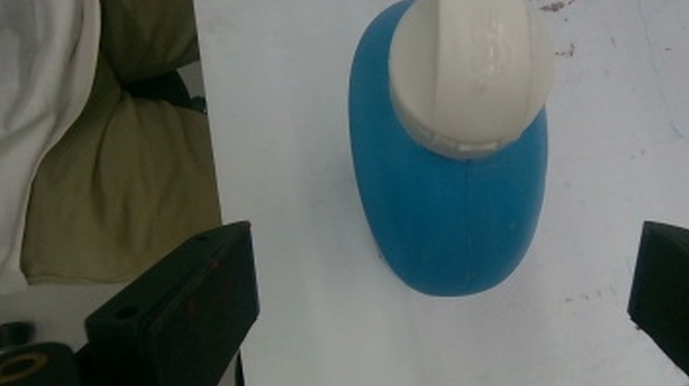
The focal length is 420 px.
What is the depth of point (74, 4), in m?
0.331
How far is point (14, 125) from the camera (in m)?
0.304
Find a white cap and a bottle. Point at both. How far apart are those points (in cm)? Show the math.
White cap: at (470, 53), depth ≈ 7.4 cm
Bottle: at (451, 78), depth ≈ 7.5 cm
Gap across the image ≈ 0.5 cm
Depth gap = 7.5 − 7.4 = 0.1 cm
Distance = √(gap across the image² + depth gap²) = √(0.5² + 0.1²) = 0.5 cm
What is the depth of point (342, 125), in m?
0.270
